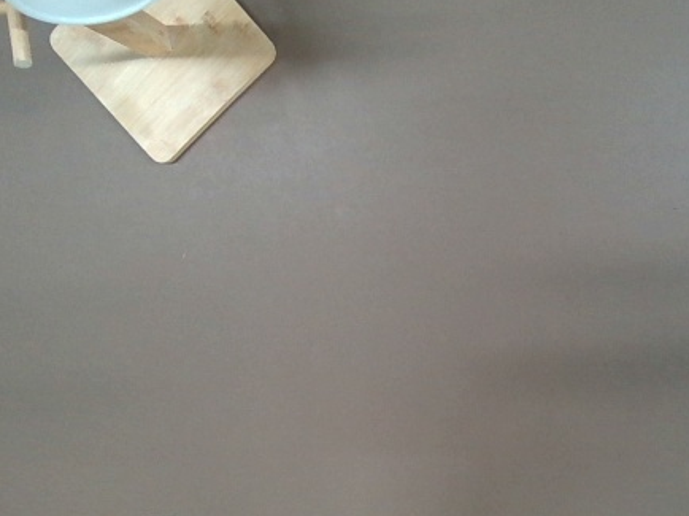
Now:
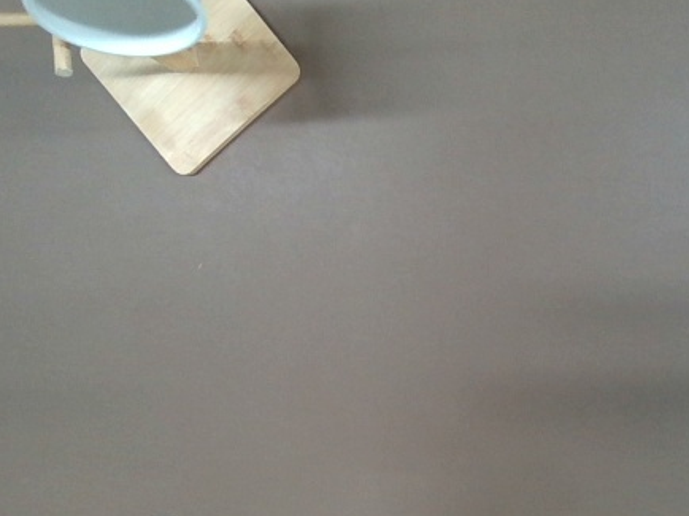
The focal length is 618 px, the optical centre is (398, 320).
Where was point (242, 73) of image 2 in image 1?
[216, 56]
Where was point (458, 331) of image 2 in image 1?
[447, 311]
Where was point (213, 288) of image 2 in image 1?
[198, 277]
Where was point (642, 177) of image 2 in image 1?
[629, 148]
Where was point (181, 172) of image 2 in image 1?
[160, 160]
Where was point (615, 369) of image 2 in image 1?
[607, 345]
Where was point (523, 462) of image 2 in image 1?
[517, 442]
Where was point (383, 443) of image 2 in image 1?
[376, 427]
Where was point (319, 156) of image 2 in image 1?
[300, 138]
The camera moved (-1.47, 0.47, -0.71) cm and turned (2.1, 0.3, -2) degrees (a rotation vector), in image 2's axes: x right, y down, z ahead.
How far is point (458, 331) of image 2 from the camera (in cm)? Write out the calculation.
Same point in image 1: (447, 311)
Lens distortion: small
With the camera's turn undone = (447, 311) rotated by (-2.1, -0.3, 2) degrees = (444, 335)
Disparity in x = 444 − 458 = -14 px
Pixels from centre = 444 − 398 = 46 px
Depth = (focal length × move right − pixels from centre × move ahead) / disparity = (618 × (-1.47) − 46 × (-0.71)) / (-14) = (-908.46 − (-32.66)) / (-14) = -875.8 / (-14) = 62.6 cm
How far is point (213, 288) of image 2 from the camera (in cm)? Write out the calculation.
Same point in image 1: (198, 277)
Lens distortion: small
With the camera's turn undone = (198, 277) rotated by (-2.1, -0.3, 2) degrees = (196, 293)
Disparity in x = 196 − 213 = -17 px
Pixels from centre = 196 − 398 = -202 px
Depth = (focal length × move right − pixels from centre × move ahead) / disparity = (618 × (-1.47) − (-202) × (-0.71)) / (-17) = (-908.46 − 143.42) / (-17) = -1051.88 / (-17) = 61.9 cm
